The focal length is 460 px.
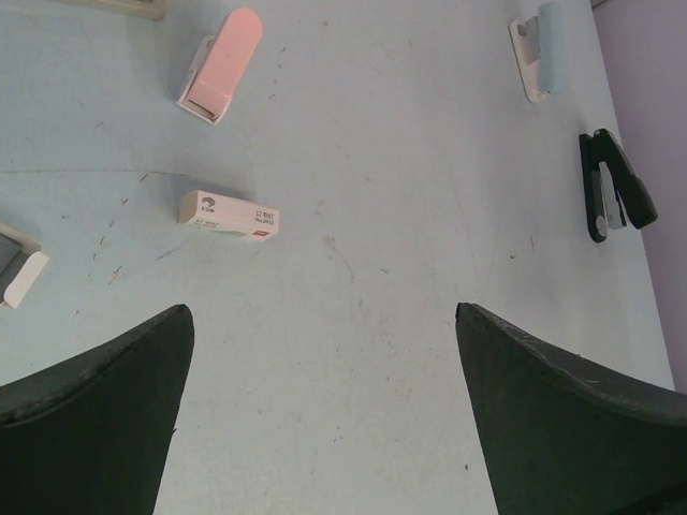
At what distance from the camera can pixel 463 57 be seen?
0.505 meters

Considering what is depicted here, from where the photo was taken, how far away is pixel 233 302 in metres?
0.291

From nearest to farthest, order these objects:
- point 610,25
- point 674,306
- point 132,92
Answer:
1. point 132,92
2. point 674,306
3. point 610,25

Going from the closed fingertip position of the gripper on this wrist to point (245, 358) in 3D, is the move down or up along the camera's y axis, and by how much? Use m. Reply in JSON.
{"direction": "down", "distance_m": 0.046}

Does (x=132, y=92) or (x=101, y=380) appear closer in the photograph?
(x=101, y=380)

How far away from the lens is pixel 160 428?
0.390ft

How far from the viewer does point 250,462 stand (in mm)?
279

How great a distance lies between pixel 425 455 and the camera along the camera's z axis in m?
0.368

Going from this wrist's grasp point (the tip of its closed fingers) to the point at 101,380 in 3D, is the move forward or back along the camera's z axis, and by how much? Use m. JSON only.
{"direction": "back", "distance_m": 0.061}

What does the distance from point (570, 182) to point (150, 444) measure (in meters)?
0.614

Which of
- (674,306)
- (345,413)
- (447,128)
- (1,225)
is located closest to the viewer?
(1,225)

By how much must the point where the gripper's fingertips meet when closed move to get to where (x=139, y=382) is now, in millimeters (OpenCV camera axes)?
(-41, 11, -44)

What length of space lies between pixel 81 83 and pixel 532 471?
0.287m

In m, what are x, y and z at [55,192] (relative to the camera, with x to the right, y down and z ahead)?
(-0.154, -0.035, 0.239)

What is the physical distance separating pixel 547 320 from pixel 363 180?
0.916ft

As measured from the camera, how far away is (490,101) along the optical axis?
0.521 m

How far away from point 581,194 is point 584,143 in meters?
0.080

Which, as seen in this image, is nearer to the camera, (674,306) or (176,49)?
(176,49)

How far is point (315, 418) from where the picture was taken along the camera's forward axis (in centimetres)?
31.1

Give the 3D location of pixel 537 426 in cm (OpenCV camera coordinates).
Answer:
(3.9, 3.4, 9.4)

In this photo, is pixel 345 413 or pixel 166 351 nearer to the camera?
pixel 166 351

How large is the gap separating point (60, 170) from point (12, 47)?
69mm

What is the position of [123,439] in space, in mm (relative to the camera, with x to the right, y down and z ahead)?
(-47, 39, 97)

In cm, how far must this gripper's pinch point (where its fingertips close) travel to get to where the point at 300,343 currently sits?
17.2

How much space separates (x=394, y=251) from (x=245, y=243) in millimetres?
135

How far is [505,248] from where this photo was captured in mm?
486

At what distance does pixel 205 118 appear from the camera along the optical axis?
29.5cm
